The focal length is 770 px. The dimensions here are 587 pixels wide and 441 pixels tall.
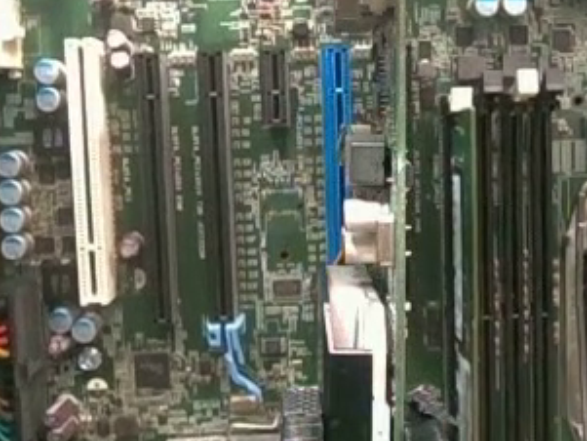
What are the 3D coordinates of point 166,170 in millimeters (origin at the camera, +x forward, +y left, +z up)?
(259, 42, 17)

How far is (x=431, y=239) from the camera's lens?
0.262 m

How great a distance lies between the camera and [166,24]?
0.836ft

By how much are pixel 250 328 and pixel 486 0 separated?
13.6 centimetres

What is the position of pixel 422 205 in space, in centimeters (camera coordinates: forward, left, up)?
(26.1, -4.4, 0.5)

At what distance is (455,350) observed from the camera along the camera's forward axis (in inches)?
10.34

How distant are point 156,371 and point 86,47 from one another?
11.1 centimetres

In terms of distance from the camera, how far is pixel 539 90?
0.793 feet

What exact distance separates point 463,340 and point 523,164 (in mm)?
63

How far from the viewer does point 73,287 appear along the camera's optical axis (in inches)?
10.39

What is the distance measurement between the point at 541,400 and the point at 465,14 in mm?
136

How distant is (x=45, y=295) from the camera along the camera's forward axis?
263 mm

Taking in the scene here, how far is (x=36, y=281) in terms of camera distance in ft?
0.856

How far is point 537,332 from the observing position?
0.265 meters

